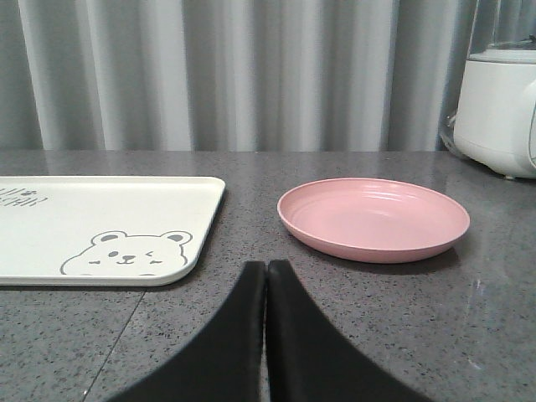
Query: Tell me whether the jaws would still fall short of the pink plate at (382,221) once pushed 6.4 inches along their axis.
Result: Yes.
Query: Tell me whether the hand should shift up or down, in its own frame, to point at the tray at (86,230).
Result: For pointing at the tray at (86,230), the required vertical shift in the end effector's frame is down.
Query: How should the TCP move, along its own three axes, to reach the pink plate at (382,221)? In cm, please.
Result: Move the gripper 13.2 centimeters to the right, 13.1 centimeters down and 32.0 centimeters forward.
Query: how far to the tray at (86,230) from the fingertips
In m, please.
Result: Distance is 0.394 meters.
